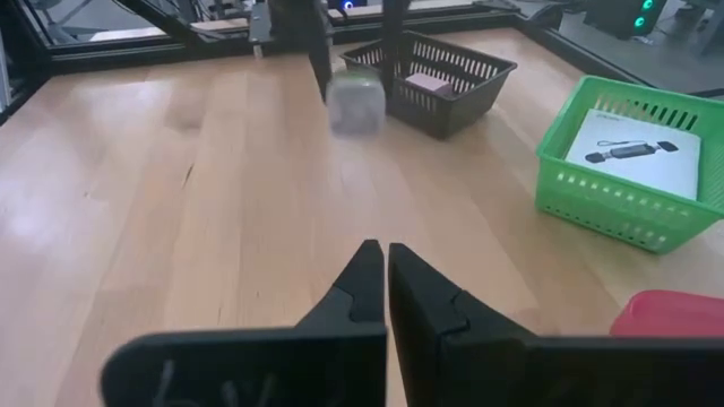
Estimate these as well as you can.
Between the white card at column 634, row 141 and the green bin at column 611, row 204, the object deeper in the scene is the white card.
